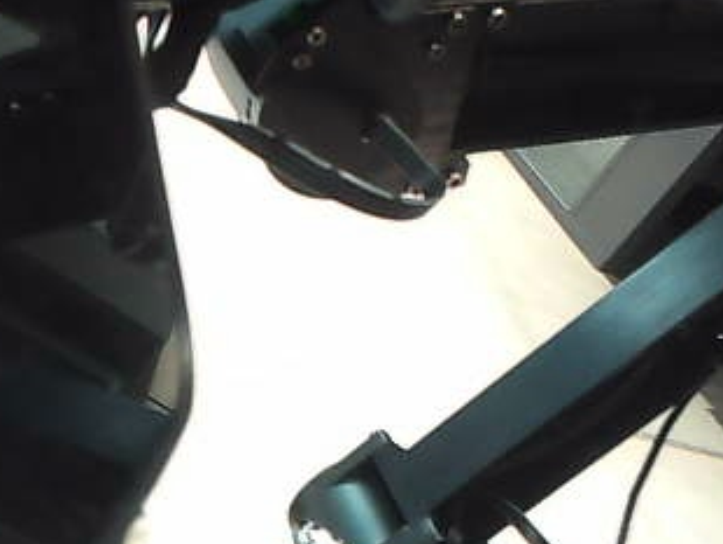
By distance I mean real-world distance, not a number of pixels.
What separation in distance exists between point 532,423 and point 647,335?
0.194ft

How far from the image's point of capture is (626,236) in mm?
4135

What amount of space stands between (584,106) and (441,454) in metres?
0.17

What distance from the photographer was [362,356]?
7.755ft

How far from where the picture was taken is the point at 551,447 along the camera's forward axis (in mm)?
459

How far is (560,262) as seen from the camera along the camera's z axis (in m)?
3.71

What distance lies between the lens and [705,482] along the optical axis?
337.9cm

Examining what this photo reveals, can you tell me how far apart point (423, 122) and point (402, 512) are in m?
0.18

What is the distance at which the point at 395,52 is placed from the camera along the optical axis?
12.78 inches

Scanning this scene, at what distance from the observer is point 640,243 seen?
4.25 metres

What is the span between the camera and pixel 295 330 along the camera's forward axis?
228.9cm

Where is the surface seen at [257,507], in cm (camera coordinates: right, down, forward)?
(-6.2, 14.0, 63.1)

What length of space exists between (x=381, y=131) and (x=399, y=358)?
2148 mm

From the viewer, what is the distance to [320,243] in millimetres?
2702

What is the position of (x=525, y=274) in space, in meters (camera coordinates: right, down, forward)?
(0.512, 0.006, 3.406)

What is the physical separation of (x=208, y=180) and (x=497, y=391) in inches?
87.65

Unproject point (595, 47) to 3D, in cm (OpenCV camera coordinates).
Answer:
(7.6, -7.3, 35.3)
